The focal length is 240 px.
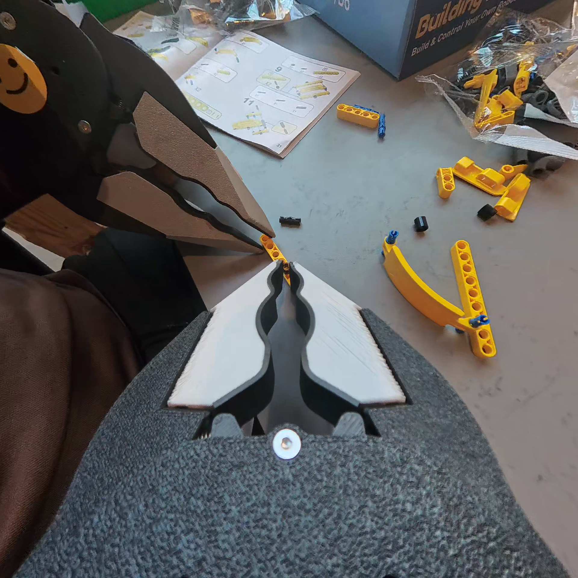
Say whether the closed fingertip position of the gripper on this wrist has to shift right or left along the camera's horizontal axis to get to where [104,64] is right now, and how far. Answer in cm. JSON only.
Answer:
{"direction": "left", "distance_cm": 8.8}

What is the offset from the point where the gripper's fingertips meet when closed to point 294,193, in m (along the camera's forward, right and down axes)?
(0.045, 0.005, -0.064)

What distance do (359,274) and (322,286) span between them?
0.206ft

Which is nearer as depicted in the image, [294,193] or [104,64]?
[104,64]

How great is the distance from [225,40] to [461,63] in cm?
24.7

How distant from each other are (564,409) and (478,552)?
0.139 metres

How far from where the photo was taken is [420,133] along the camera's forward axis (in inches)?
7.91

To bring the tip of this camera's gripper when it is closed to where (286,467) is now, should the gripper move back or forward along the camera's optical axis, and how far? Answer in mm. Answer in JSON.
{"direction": "back", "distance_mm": 105}

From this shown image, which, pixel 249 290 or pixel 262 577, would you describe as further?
pixel 249 290

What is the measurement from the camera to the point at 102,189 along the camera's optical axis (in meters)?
0.138

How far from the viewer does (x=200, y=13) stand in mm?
287

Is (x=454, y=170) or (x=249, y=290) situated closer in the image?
(x=249, y=290)

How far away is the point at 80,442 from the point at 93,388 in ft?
0.132

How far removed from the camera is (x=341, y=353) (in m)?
0.078

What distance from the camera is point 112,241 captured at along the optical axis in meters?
0.348

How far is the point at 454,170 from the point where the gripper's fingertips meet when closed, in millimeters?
145

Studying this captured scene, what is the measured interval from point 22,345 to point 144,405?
0.200 metres

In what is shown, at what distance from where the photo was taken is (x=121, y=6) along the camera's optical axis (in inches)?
14.09

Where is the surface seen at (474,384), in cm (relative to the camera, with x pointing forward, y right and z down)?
(13.2, 10.1, 5.2)

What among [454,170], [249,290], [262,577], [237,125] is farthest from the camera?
[237,125]

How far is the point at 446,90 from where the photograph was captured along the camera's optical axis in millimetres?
204

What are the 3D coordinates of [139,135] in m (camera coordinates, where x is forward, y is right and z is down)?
(0.130, -0.080, -0.083)

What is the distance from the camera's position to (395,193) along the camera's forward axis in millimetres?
184

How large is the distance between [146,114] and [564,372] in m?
0.259

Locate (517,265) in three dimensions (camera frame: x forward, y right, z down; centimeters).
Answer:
(15.1, 14.3, -1.5)

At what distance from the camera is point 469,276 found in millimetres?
146

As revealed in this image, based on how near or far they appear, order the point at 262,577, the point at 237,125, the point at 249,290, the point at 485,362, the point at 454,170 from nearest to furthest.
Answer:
the point at 262,577, the point at 249,290, the point at 485,362, the point at 454,170, the point at 237,125
